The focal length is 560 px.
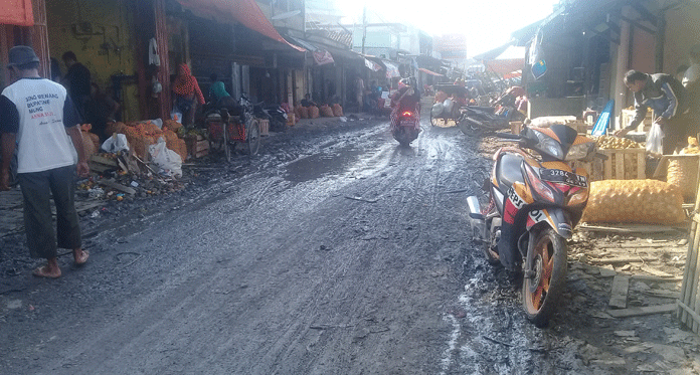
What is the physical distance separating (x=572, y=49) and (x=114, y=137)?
625 inches

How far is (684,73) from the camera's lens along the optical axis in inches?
331

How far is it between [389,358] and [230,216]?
4086 millimetres

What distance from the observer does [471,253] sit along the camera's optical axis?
5582 millimetres

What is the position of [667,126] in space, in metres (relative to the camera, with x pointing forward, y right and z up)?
(7.36, 4.16, 0.80)

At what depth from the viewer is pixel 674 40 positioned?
1123cm

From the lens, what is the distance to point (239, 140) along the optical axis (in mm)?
12023

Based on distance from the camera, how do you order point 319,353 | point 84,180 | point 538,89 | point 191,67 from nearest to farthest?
point 319,353, point 84,180, point 191,67, point 538,89

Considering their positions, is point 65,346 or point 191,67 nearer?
point 65,346

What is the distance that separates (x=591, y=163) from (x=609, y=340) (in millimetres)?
4192

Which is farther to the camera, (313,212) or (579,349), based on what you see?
(313,212)

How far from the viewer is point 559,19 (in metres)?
14.3

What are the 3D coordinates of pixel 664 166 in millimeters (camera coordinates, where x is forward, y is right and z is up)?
(7570, 4238, 285)

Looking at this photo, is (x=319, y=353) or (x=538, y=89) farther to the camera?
(x=538, y=89)

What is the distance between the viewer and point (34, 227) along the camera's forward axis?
4.77 metres

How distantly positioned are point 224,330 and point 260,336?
0.27 metres

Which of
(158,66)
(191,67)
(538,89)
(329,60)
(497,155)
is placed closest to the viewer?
(497,155)

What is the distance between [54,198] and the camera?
16.5 feet

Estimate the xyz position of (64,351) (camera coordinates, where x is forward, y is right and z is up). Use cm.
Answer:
(353, -179, -103)

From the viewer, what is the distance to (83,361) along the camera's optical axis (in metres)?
3.40

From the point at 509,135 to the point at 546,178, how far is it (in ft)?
2.04

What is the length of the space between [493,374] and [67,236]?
3.88 meters

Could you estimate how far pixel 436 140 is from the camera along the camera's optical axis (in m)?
16.4
